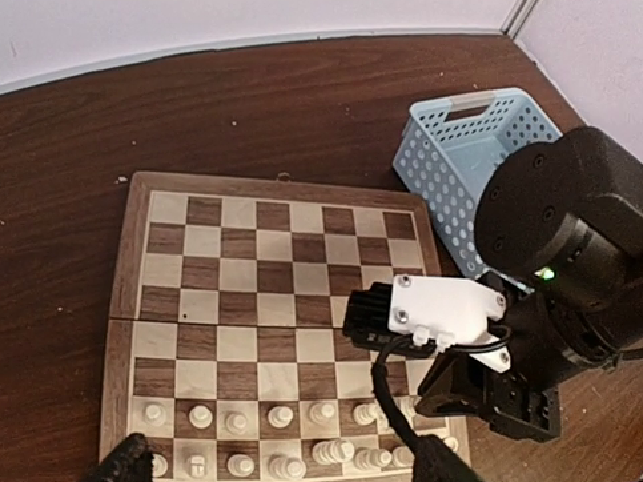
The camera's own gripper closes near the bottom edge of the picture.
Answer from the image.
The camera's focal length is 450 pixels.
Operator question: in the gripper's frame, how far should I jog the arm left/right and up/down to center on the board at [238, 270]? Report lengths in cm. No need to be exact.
left by 4 cm / down by 10 cm
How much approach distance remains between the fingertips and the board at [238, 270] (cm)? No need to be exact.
26 cm
